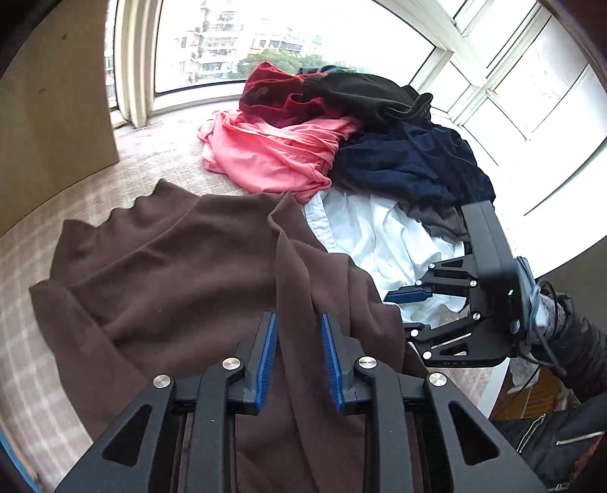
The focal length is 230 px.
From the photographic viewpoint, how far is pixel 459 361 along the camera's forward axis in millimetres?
127

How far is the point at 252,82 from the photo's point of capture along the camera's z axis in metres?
0.281

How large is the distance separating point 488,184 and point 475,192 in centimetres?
3.7

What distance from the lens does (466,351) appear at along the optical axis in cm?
13.2

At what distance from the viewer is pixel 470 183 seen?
0.244 meters

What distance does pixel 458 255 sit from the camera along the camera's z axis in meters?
0.253

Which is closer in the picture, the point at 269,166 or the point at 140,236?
the point at 140,236

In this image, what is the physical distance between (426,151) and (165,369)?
0.369 m

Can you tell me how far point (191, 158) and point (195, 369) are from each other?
248 millimetres

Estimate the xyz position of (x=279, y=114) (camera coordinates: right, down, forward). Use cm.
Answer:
(-3.2, -20.2, 28.8)

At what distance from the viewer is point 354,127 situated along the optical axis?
28.7 cm

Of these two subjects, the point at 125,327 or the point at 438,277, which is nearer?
the point at 125,327

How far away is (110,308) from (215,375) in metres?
0.156

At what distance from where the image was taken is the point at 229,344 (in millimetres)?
169

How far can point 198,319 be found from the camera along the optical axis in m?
0.172

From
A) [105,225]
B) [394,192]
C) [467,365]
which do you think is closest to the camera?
[467,365]

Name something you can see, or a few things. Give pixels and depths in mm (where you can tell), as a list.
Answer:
- brown garment (182, 273): 182 mm
- desk (159, 152)

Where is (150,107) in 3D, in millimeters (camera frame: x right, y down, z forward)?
(-238, -234, 254)
